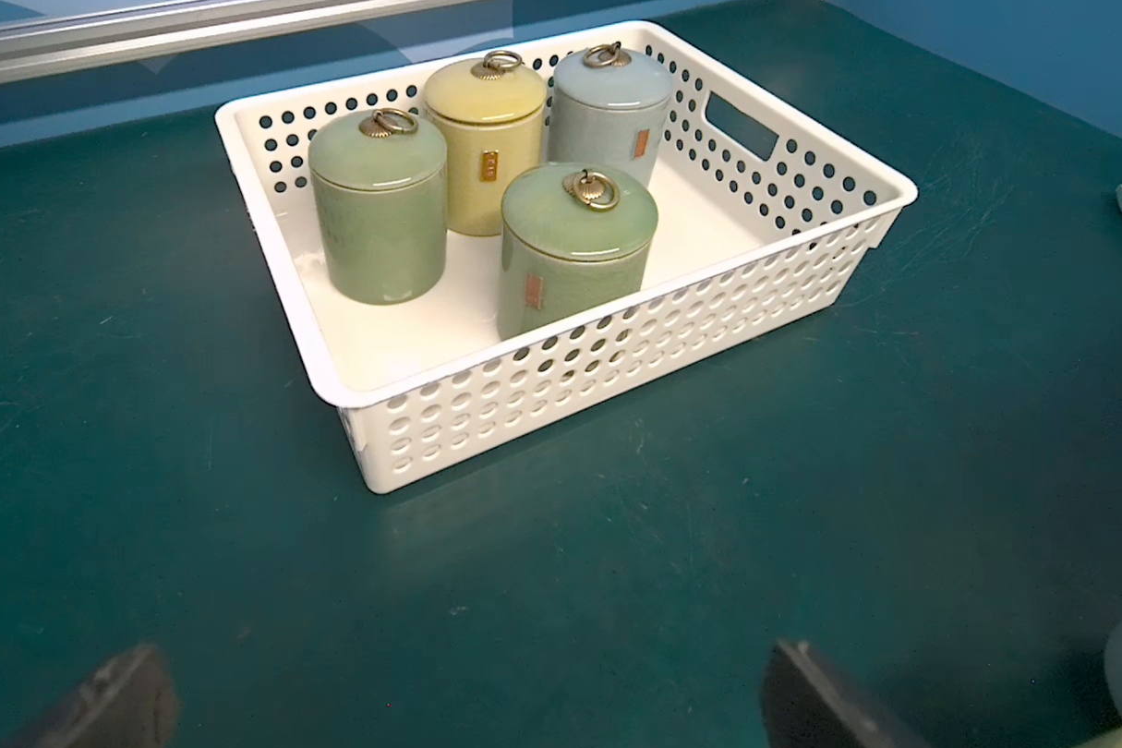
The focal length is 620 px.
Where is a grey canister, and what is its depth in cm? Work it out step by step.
Location: (612, 90)
Edge pixels: (553, 95), (664, 122)
Apparent span = √((664 - 553)² + (122 - 95)²) = 114 px
Real span ≈ 7.5 cm
Distance = focal length · real span / apparent span = 620 · 7.5 / 114 = 40.8 cm
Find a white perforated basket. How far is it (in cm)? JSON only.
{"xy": [434, 390], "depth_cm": 25.4}
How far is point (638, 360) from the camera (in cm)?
32.0
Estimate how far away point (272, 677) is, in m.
0.242
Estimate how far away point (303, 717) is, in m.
0.234
